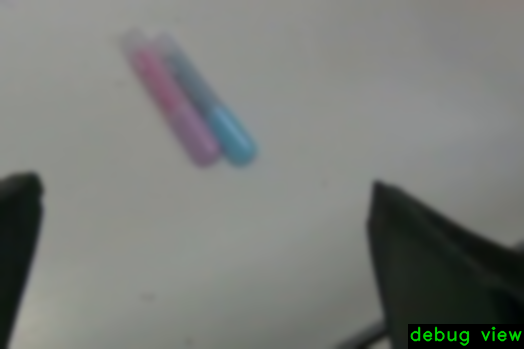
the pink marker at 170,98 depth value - 17.6 inches
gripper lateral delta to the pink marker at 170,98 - 1.4 inches left
